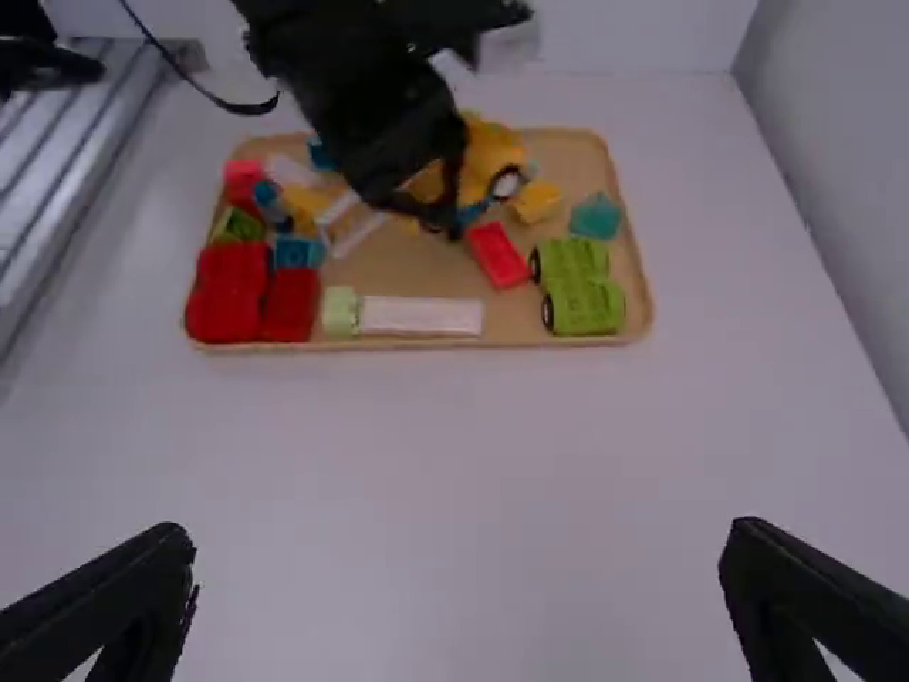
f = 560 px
gripper too close to the narrow white block at (x=422, y=316). which way should it move sideways, left or right?
(1) left
(2) right
2
right or left: where does the red blocks at (x=270, y=290) have to go to get to the narrow white block at (x=422, y=316)?
(1) right
(2) left
1
To reach the red blocks at (x=270, y=290), which way would the wooden tray at (x=411, y=264) need to slide across the image, right or left?
(1) left
(2) right
1
